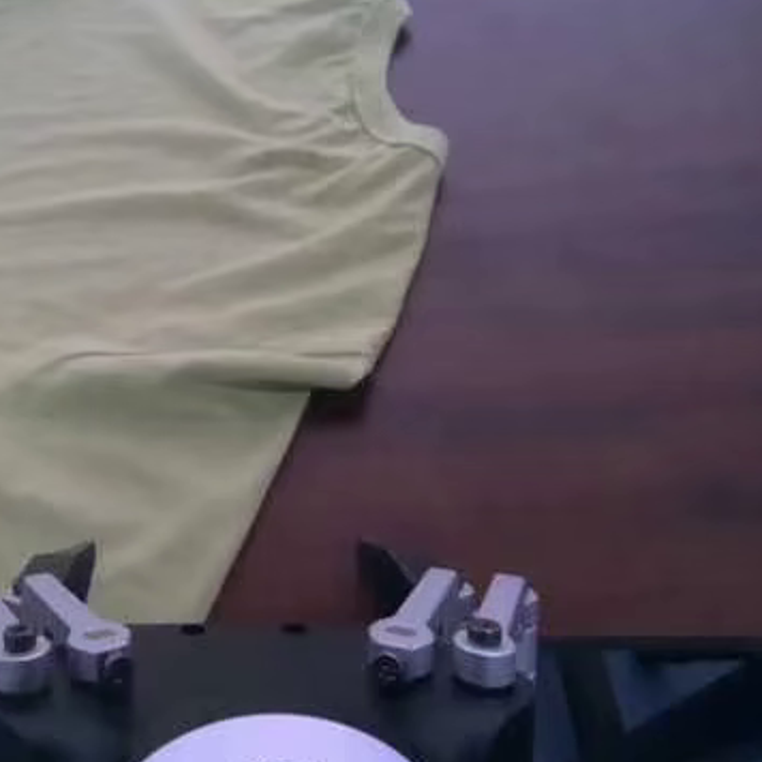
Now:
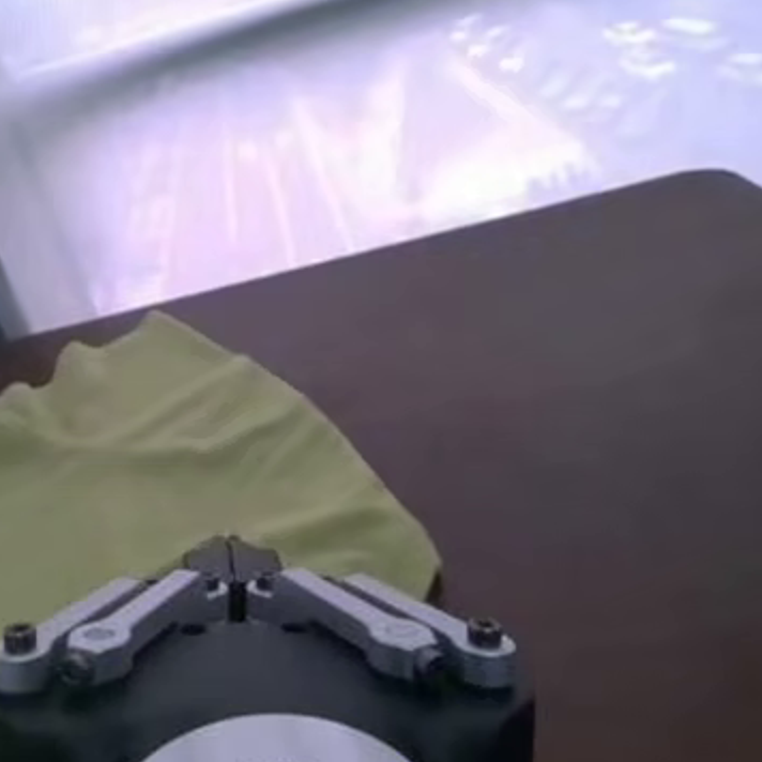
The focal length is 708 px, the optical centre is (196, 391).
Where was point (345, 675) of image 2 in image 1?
on the gripper
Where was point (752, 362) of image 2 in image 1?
out of view
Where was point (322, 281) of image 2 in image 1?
out of view
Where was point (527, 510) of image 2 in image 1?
[470, 32]
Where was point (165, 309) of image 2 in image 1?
out of view
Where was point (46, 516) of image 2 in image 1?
[64, 48]
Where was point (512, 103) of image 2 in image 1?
out of view
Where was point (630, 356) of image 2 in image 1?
out of view
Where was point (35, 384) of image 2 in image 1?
out of view
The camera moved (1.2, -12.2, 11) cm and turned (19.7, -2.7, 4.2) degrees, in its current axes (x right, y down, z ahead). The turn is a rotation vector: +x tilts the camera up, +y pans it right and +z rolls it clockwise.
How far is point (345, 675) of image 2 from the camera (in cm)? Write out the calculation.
In image 1: it moves with the camera, so can't triangulate
Estimated depth ~ 14.7 cm
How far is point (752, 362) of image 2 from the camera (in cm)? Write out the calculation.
In image 1: out of view, so can't triangulate
Estimated depth ~ 34.7 cm
